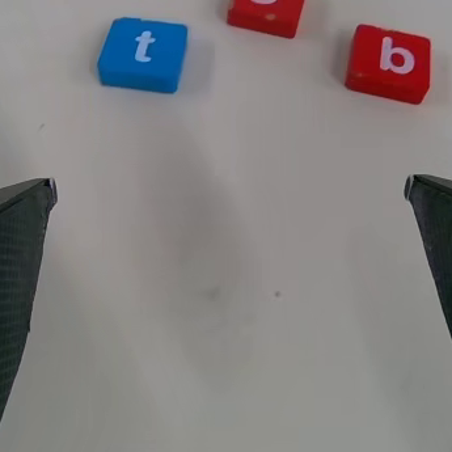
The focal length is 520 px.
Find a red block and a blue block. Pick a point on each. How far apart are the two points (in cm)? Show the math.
Red block: at (265, 4), depth ≈ 22.3 cm
Blue block: at (143, 53), depth ≈ 20.6 cm
Offset across the image ≈ 5.6 cm
Depth offset = 22.3 - 20.6 = 1.7 cm
Straight-line distance = sqrt(offset across the image^2 + depth offset^2) = sqrt(5.6^2 + 1.7^2) = 5.9 cm
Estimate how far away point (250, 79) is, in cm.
21.2
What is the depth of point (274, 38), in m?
0.225
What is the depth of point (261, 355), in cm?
14.9
